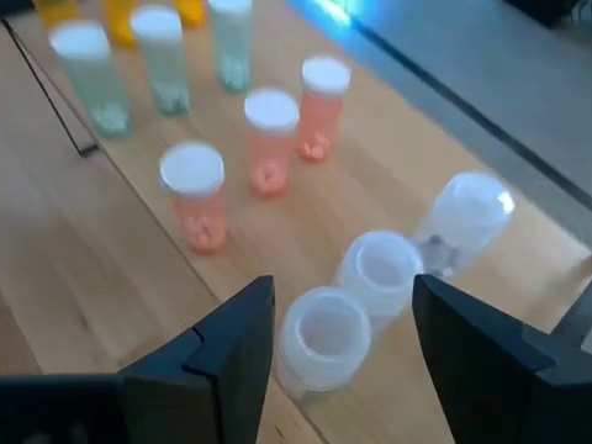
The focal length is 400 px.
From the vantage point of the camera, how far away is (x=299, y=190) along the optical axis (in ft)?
0.81

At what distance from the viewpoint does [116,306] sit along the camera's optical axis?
0.35 m

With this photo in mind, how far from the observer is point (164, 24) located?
0.725ft

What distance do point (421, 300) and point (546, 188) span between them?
182.5 centimetres

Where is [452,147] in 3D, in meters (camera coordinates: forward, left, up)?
(0.277, -0.110, 0.053)

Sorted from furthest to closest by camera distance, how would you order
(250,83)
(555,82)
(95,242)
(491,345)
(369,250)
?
(555,82) → (95,242) → (250,83) → (369,250) → (491,345)

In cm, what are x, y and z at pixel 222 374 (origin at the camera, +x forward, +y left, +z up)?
(6.1, 1.1, -2.3)

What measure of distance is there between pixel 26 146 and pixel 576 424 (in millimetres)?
504

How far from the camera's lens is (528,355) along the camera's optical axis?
62 millimetres

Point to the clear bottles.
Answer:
[381,264]

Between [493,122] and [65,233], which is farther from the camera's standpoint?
[493,122]

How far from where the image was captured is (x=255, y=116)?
0.19 m

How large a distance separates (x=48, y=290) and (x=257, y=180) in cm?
23.7

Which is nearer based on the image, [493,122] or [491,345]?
[491,345]

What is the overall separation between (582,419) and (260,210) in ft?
0.65

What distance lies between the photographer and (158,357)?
64 millimetres

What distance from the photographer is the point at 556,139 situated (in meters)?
1.77

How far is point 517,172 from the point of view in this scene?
164.0 cm
